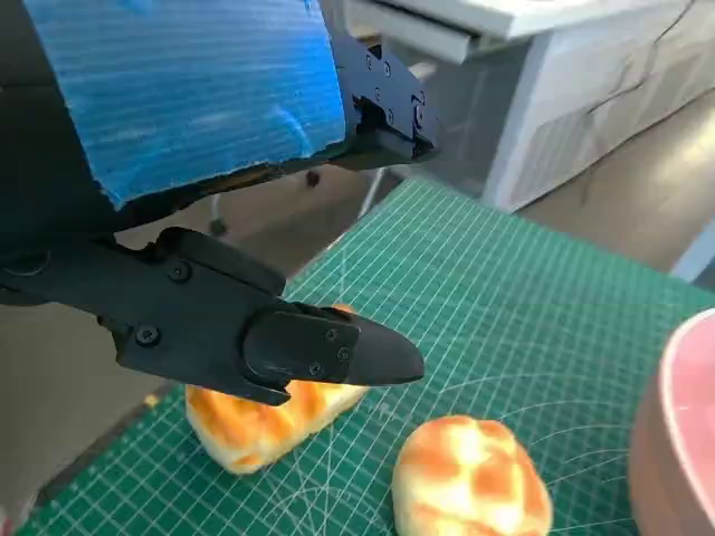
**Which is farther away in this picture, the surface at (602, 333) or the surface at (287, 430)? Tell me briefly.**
I think the surface at (602, 333).

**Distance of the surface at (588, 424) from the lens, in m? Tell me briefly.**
About 0.265 m.

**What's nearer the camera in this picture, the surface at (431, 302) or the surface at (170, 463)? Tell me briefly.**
That would be the surface at (170, 463).

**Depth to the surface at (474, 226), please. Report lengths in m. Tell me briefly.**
Its depth is about 0.406 m.

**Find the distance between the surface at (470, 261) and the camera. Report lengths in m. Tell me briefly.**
0.366 m from the camera.

